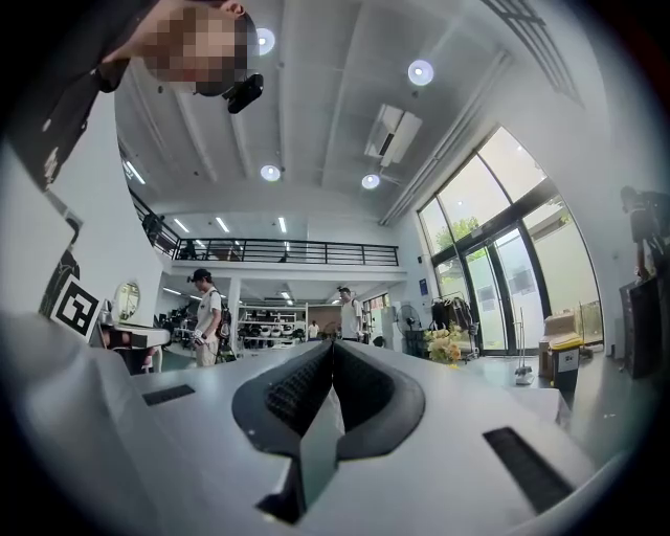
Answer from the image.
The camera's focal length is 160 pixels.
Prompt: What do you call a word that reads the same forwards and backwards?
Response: It's called a palindrome.

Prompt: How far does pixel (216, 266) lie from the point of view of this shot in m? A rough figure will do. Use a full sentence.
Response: Seen from the camera, pixel (216, 266) lies at a depth of 3.9 m.

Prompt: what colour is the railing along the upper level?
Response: Black

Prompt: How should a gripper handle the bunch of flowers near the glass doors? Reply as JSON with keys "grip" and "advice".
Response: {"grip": "gentle", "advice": "Avoid squeezing the petals and move slowly so nothing gets crushed."}

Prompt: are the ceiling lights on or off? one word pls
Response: On

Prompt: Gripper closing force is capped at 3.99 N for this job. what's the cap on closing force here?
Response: 3.99 N

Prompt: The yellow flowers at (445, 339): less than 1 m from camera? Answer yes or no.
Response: Yes.

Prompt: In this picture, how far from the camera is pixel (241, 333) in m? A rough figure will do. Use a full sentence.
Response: The distance between the camera and pixel (241, 333) comes out to 3.6 m.

